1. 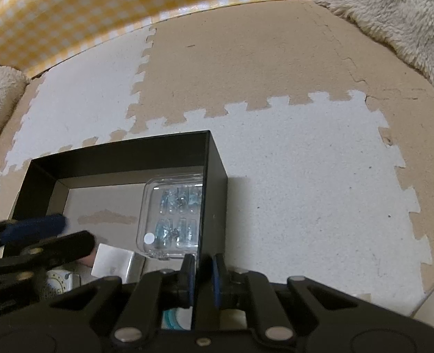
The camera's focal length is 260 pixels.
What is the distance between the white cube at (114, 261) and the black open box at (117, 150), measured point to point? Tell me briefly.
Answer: 3.7 inches
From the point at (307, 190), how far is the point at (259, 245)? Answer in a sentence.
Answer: I get 2.5 inches.
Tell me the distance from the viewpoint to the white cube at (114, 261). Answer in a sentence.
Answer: It's about 7.6 inches away.
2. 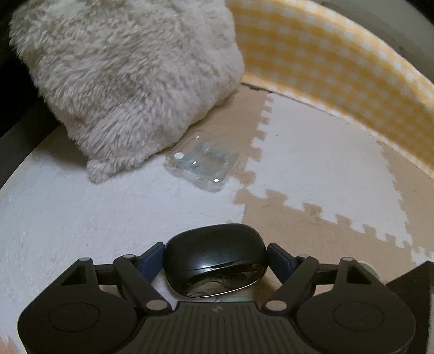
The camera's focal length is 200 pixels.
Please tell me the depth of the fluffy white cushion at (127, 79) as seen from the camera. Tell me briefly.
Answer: Estimated at 6.0 inches.
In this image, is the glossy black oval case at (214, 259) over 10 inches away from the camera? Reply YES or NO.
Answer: NO
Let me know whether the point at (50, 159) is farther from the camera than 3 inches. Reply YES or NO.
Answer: YES
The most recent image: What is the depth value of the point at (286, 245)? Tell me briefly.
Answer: Around 7.2 inches.
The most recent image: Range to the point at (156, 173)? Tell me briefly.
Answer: About 8.5 inches from the camera.
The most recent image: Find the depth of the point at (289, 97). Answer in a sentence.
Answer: It's roughly 15.1 inches from the lens.
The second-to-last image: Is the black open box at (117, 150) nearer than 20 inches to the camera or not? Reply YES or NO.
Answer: YES
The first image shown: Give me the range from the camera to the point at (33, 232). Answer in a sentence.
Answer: That's 6.4 inches.
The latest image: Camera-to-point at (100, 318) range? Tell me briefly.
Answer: Estimated at 1.9 inches.
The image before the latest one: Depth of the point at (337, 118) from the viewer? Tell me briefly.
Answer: Around 9.4 inches.
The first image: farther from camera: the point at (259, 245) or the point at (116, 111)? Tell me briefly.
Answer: The point at (116, 111).
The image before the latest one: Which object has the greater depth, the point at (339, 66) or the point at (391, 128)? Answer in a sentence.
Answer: My answer is the point at (339, 66).
